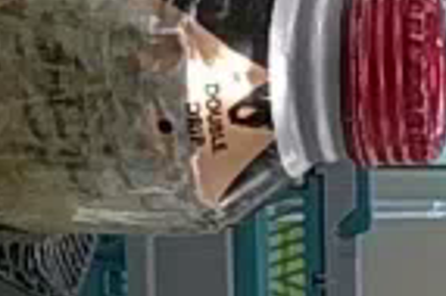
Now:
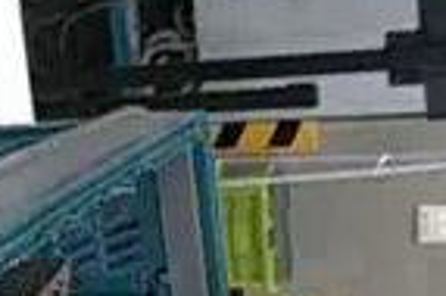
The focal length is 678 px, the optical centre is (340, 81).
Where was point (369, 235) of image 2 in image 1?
[416, 284]
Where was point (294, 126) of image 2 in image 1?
hidden
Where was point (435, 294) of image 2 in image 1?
out of view
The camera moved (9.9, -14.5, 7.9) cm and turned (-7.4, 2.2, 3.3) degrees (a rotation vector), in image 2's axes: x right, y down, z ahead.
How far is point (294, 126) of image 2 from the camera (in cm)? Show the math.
Same point in image 1: hidden, so can't triangulate
Estimated depth: about 230.1 cm
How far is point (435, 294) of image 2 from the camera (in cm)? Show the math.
Same point in image 1: out of view, so can't triangulate
Estimated depth: about 227.6 cm
